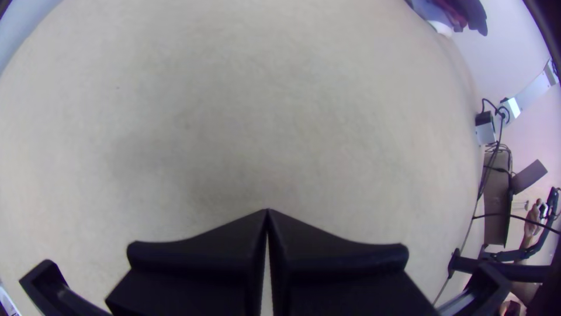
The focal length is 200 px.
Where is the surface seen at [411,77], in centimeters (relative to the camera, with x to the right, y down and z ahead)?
(19.7, -11.5, 20.5)

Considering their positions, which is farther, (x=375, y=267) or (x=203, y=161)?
(x=203, y=161)

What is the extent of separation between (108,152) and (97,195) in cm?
3.3

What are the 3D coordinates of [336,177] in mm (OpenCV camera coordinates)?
(56, 12, 155)

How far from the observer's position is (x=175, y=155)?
0.13 meters

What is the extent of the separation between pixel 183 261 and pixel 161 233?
0.10 metres

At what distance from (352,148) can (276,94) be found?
0.260 feet

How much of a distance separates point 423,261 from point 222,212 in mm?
266

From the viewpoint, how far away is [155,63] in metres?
0.13

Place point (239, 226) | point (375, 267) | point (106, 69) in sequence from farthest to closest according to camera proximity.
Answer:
point (106, 69), point (239, 226), point (375, 267)

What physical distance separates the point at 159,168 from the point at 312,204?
0.11 metres

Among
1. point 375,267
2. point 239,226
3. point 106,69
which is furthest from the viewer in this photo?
point 106,69

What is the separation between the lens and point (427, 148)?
0.20m

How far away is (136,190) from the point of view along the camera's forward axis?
0.382ft

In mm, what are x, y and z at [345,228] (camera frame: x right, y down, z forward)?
(67, 56, 154)

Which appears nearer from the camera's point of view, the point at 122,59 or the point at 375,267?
the point at 375,267

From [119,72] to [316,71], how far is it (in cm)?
16.7

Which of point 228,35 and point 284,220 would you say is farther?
point 228,35

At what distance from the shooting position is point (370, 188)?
16.4cm

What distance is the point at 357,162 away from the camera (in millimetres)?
162

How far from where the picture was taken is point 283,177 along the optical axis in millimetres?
144

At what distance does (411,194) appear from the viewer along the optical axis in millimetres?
181

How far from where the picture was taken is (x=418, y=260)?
0.18 meters
